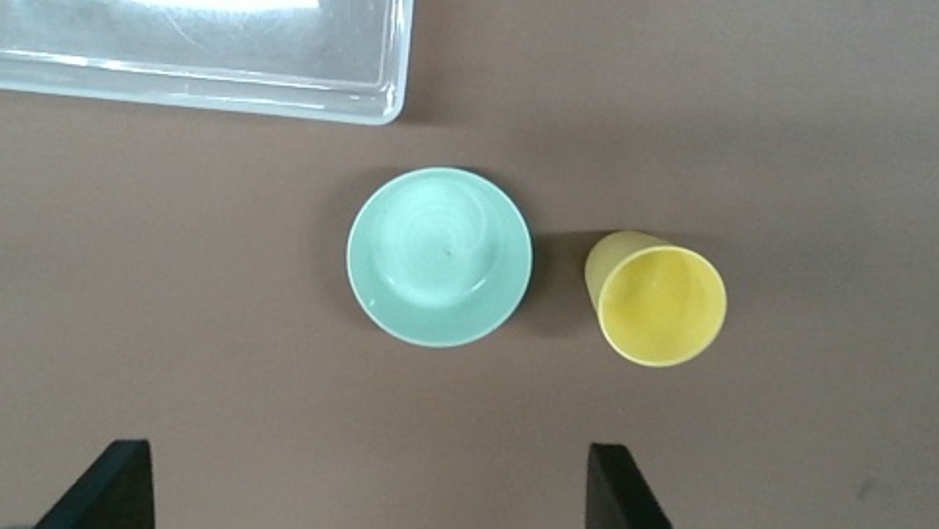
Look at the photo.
Work out how far the gripper fingertips are from the cup at pixel (658, 294). In cm, please. Tell me briefly.
Answer:
Something like 39.2 cm.
